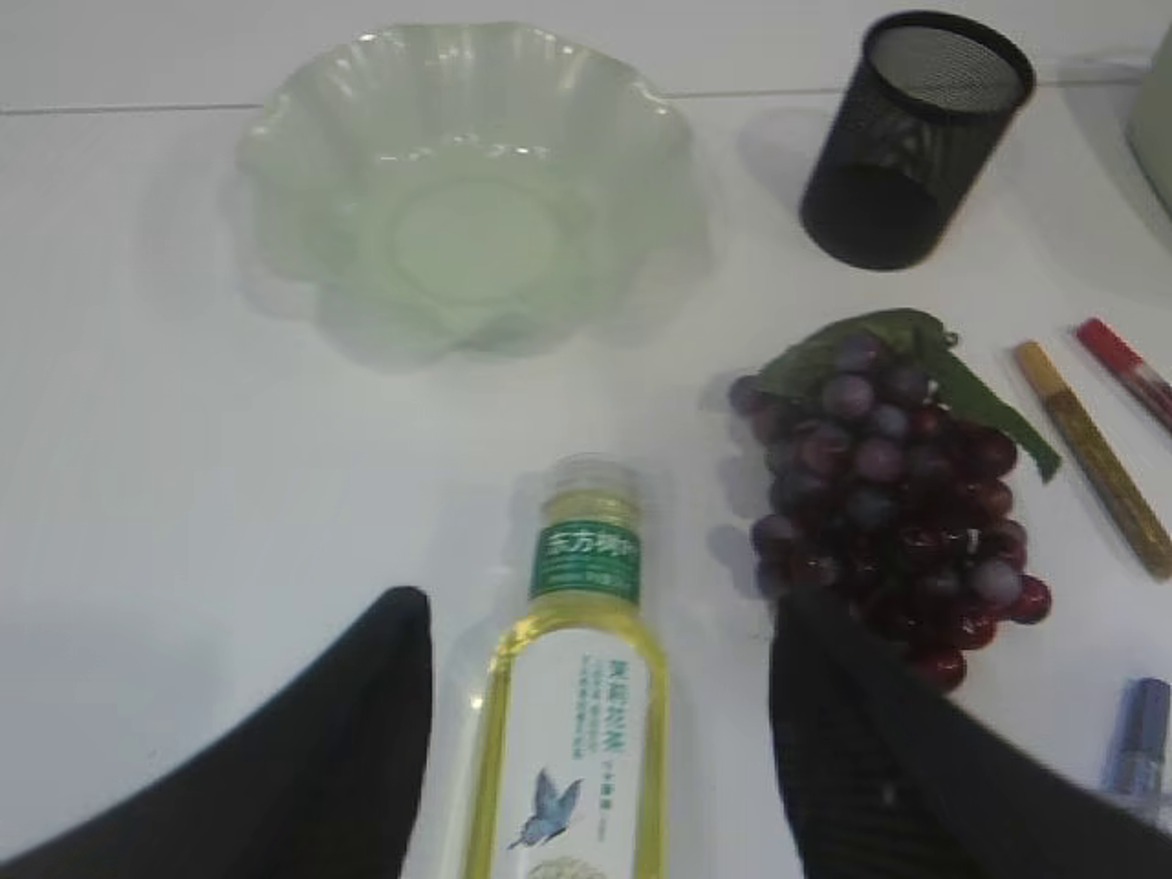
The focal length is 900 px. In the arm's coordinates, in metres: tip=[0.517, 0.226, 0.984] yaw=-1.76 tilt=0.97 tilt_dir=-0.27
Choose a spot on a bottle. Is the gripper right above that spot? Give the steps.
Bottle: at (568, 804)
Spot straight below the gripper: (527, 845)
Offset right in the image ≈ 0.011 m
Offset up in the image ≈ 0.011 m
Image right, in the arm's axes = (cos(yaw), sin(yaw)) = (cos(-1.76), sin(-1.76)) = (-0.188, -0.982)
Image up, in the arm's axes = (-sin(yaw), cos(yaw)) = (0.982, -0.188)
Move = offset right × image right + offset up × image up = 0.011 × (-0.188, -0.982) + 0.011 × (0.982, -0.188) = (0.009, -0.013) m
Goal = tip + move = (0.517, 0.226) + (0.009, -0.013) = (0.526, 0.213) m
Distance to move = √(0.009² + (-0.013)²) = 0.016 m
Lined up (within 0.02 m)? 0.016 < 0.02, so yes
